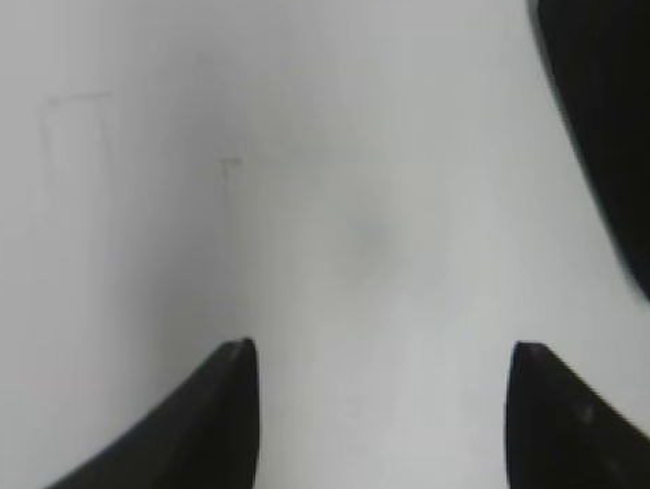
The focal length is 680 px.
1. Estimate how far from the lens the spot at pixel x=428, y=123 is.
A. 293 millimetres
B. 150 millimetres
A
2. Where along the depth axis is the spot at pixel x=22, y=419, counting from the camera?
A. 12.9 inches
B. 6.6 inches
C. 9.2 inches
A
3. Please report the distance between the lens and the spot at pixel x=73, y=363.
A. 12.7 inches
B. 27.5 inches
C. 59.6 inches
A
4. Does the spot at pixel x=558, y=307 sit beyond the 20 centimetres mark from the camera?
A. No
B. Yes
B
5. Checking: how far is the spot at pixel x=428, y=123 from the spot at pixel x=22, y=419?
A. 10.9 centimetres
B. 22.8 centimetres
B
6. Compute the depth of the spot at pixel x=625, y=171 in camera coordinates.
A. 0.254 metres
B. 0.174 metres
A
